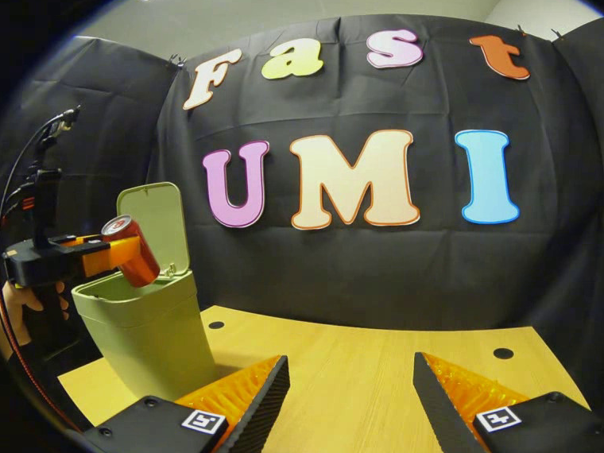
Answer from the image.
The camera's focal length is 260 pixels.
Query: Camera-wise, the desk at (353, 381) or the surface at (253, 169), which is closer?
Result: The desk at (353, 381)
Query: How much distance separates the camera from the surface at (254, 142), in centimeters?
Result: 79.7 cm
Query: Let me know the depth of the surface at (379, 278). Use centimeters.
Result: 65.6 cm
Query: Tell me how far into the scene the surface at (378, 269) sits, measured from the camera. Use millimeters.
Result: 656 mm
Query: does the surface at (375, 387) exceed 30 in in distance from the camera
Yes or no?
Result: No
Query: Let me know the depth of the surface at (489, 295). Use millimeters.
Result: 531 mm
